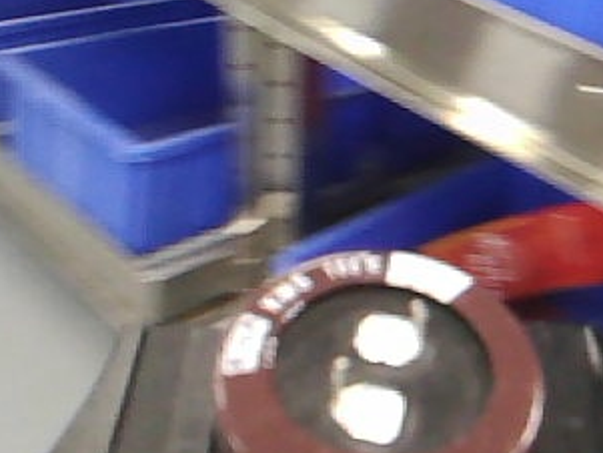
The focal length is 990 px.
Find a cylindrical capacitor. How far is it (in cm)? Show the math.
Location: (379, 381)
Opposite edges: (219, 446), (529, 446)
Span in pixels = 529 - 219 = 310 px
Real span ≈ 2.8 cm
Depth = focal length × real span / span in pixels = 990 × 2.8 / 310 = 8.9 cm
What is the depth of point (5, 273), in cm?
173.3
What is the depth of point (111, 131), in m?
1.212
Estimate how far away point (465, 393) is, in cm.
9.6
